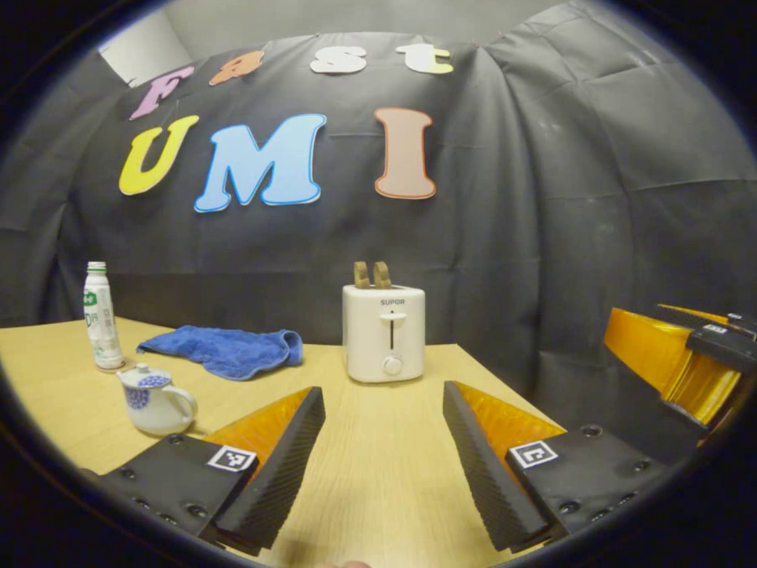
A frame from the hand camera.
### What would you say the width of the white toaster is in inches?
5.1 in

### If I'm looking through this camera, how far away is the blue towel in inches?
17.2 in

